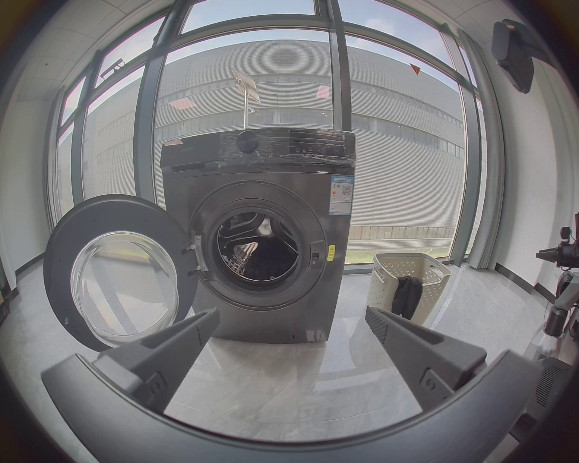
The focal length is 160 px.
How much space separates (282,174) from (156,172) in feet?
4.208

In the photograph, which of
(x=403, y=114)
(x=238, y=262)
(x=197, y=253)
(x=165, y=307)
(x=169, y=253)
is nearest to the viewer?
(x=165, y=307)

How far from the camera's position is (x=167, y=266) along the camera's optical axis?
35.4 cm

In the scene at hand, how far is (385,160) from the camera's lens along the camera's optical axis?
0.970 meters

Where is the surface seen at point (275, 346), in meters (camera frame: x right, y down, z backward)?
(-0.063, 0.533, -0.622)

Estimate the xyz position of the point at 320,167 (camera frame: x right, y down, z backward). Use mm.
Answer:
(86, -172, -400)

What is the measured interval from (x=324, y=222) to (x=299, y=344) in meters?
0.585

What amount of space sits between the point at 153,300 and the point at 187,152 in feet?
1.383

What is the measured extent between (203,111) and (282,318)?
1.394 m

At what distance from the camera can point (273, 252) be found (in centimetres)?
76.6

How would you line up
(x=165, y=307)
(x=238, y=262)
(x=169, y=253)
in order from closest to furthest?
(x=165, y=307)
(x=169, y=253)
(x=238, y=262)

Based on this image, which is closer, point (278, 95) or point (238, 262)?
point (238, 262)

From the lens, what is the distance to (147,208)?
12.30 inches

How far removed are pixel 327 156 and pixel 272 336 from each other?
0.713 metres

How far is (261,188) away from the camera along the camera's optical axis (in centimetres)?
42.5

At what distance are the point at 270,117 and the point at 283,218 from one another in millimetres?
864

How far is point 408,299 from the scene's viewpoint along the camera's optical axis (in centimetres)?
48.9

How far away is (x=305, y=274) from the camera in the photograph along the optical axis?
20.17 inches

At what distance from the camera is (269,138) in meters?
0.379

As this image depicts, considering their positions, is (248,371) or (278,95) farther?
(278,95)

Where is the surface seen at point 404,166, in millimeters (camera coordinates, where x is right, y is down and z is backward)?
(886, -497, -981)

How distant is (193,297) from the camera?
17.95 inches

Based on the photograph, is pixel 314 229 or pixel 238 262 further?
pixel 238 262
